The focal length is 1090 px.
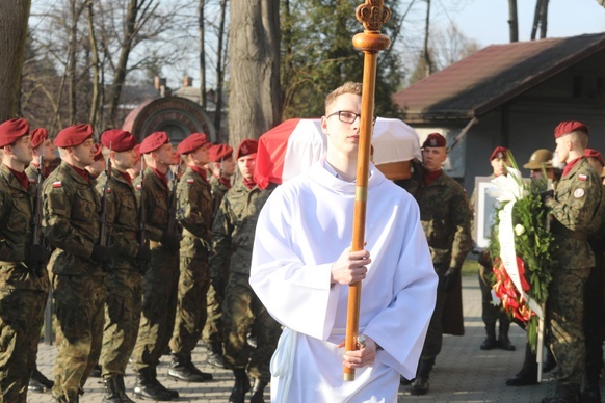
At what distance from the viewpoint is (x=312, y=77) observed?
73.2ft

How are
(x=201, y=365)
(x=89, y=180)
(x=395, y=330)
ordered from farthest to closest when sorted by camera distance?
(x=201, y=365) → (x=89, y=180) → (x=395, y=330)

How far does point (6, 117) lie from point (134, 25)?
2349 centimetres

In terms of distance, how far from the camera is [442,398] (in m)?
9.63

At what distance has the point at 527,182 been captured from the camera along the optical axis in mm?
8863

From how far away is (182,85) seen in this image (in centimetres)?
3993

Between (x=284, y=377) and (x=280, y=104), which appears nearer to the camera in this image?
(x=284, y=377)

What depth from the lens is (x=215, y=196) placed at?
11.8 m

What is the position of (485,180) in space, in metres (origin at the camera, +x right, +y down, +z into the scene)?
(2.27, -0.26, 13.54)

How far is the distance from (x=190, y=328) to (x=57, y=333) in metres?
2.48

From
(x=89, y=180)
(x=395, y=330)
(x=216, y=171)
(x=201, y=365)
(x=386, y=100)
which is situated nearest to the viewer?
(x=395, y=330)

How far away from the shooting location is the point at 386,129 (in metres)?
9.52

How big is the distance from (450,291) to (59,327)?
4028 mm

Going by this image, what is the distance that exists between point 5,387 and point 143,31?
28.4 m

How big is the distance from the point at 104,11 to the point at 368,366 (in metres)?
30.9

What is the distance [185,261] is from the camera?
404 inches

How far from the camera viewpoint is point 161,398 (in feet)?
30.4

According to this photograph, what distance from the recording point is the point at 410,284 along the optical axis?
4459 mm

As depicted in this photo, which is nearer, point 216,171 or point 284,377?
point 284,377

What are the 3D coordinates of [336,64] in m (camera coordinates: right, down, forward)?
(0.71, -2.87, 22.93)

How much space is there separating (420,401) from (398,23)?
1772 cm

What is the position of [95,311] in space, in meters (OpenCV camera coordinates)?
(-1.51, 0.80, 7.92)

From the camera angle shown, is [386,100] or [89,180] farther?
[386,100]
